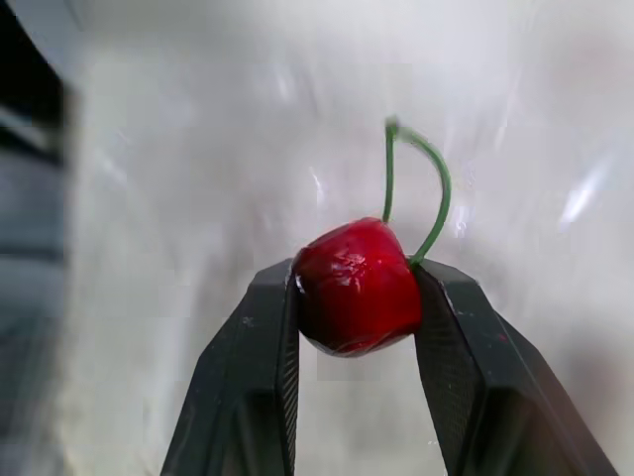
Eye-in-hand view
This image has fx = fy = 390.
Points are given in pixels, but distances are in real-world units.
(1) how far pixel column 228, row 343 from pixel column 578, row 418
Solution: Somewhere around 0.06 metres.
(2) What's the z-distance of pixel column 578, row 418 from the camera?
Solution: Roughly 0.06 metres.
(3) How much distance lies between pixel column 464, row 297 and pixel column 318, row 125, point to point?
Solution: My estimate is 0.14 metres.
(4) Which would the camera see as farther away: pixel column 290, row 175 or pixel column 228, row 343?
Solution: Pixel column 290, row 175 is the farther one.
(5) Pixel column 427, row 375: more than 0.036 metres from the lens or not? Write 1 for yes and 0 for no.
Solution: 1
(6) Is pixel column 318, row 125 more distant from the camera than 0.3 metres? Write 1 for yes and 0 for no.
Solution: 0
